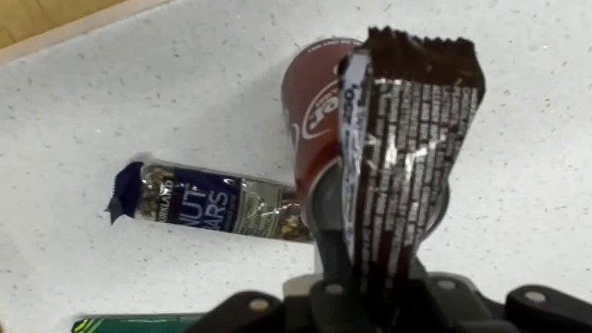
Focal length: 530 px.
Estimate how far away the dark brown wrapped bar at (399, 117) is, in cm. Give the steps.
Actual size: about 5.7 cm
Edges: (352, 265), (426, 37)
Size in pixels = sqrt((426 - 352)^2 + (265 - 37)^2) = 240 px
Distance from the camera = focal length * actual size / size in pixels = 530 * 5.7 / 240 = 12.6 cm
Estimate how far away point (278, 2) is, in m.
0.254
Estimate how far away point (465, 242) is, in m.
0.352
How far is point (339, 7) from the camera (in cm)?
25.7
